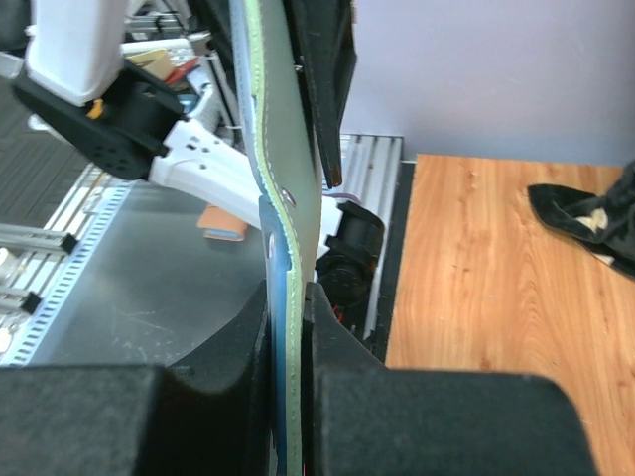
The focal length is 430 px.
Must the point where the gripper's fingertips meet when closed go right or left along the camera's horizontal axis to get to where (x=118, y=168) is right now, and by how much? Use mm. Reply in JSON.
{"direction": "left", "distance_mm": 183}

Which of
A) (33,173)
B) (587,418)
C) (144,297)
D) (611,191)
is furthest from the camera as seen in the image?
(33,173)

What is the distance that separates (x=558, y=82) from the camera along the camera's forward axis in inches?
23.43

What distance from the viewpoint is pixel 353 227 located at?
470 millimetres

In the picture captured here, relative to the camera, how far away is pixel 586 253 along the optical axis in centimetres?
56.8

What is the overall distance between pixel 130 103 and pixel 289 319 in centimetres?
36.3

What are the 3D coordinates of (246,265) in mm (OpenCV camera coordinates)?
(-105, 40, 631)

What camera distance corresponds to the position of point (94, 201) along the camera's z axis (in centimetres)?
75.6

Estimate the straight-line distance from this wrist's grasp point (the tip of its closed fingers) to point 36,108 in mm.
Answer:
351

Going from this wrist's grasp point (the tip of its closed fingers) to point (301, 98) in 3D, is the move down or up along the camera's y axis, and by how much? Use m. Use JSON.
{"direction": "up", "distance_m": 0.063}

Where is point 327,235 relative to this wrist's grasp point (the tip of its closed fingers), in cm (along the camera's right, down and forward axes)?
(1.9, -2.1, 30.7)

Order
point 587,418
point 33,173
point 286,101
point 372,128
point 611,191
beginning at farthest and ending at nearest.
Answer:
point 33,173
point 372,128
point 611,191
point 587,418
point 286,101

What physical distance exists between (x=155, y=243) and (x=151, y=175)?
0.960 feet

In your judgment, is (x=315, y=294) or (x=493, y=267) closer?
(x=315, y=294)

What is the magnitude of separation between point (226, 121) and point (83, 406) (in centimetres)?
77.4

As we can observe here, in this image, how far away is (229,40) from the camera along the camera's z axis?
0.590ft

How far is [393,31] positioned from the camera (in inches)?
23.40

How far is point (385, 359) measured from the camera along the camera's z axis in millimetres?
530

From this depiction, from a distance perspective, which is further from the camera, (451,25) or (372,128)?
(372,128)

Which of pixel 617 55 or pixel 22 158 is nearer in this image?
pixel 617 55

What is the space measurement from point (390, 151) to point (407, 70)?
138 millimetres

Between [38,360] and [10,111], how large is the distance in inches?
99.59

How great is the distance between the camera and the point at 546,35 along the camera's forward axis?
55.0 centimetres

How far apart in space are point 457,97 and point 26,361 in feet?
2.416

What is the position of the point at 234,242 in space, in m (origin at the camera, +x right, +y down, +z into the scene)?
(-0.128, 0.007, 0.659)

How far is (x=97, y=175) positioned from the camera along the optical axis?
31.39 inches

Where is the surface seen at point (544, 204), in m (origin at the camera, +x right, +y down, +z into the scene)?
(0.319, -0.047, 0.603)
